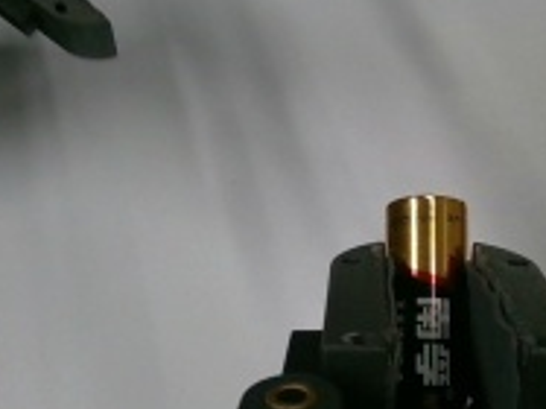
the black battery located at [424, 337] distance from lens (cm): 8.9
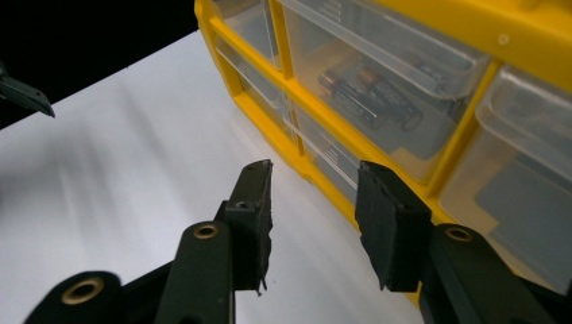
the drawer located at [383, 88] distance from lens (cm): 13.7
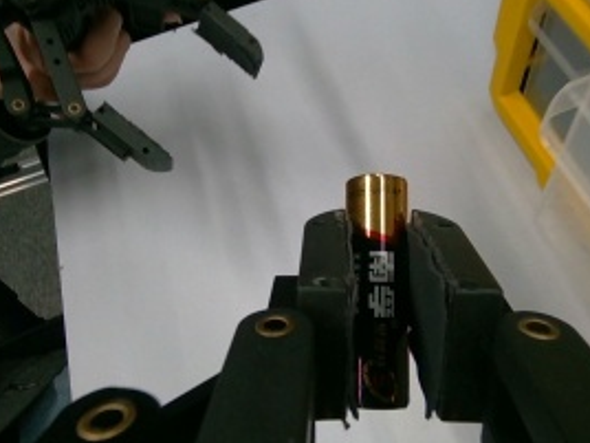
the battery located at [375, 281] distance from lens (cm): 9.2
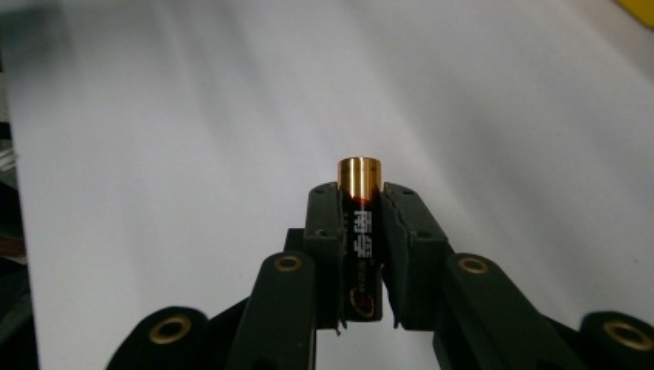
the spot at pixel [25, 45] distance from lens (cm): 24.3
